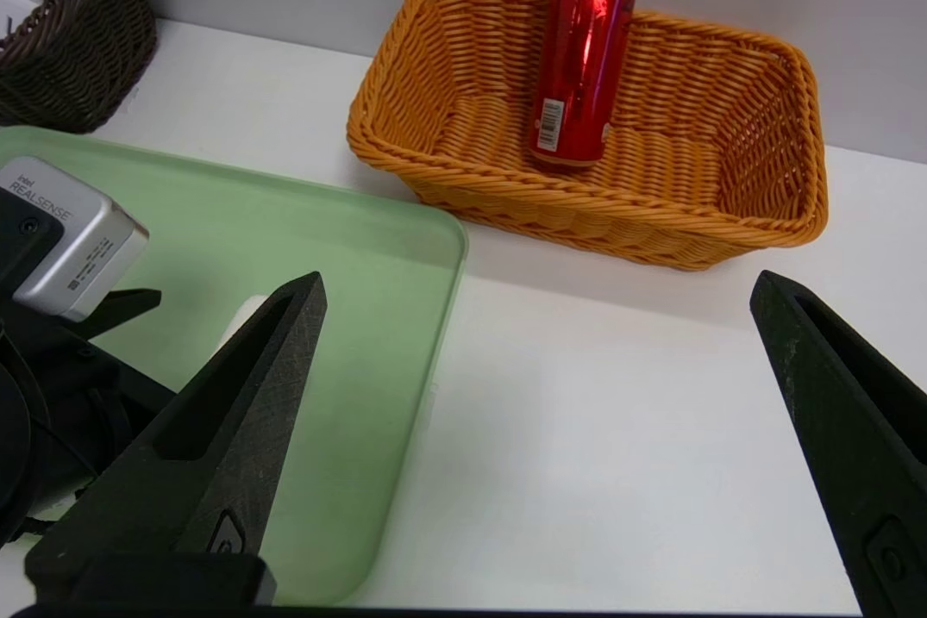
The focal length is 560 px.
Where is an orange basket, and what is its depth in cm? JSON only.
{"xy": [708, 232], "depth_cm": 32.0}
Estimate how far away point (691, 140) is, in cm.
45.9
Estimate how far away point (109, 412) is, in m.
0.21
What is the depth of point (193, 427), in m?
0.08
